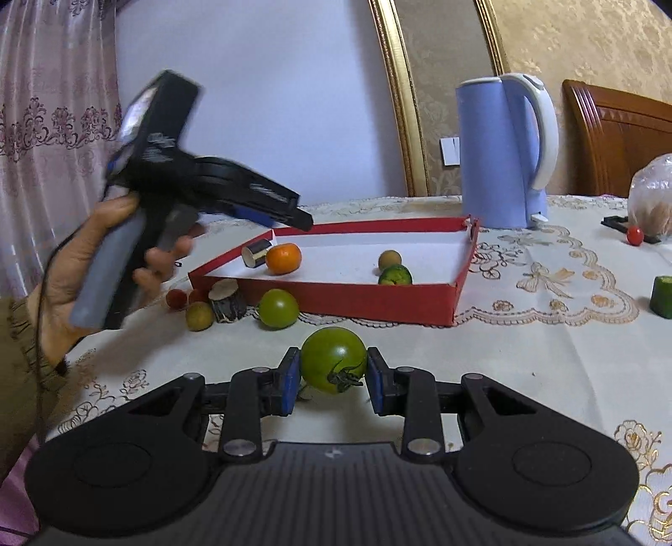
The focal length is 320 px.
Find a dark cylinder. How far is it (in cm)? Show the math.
Position in the image: (257, 253)
Opposite edges: (243, 260), (272, 246)
Apparent size = sqrt((272 - 243)**2 + (260 - 246)**2) = 32 px
Actual size ~ 4.7 cm
Distance = focal length * actual size / apparent size = 320 * 4.7 / 32 = 47.0 cm
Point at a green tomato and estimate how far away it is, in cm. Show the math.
Position in the image: (334, 359)
Opposite edges: (333, 326), (333, 394)
Apparent size = 394 - 326 = 68 px
Actual size ~ 3.0 cm
Distance = focal length * actual size / apparent size = 320 * 3.0 / 68 = 14.1 cm
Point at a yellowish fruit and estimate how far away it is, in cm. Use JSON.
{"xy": [200, 316], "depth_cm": 28.8}
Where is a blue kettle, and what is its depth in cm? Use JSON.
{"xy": [504, 151], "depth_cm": 37.2}
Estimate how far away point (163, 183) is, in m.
0.18
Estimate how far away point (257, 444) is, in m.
0.06
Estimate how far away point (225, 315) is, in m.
0.30
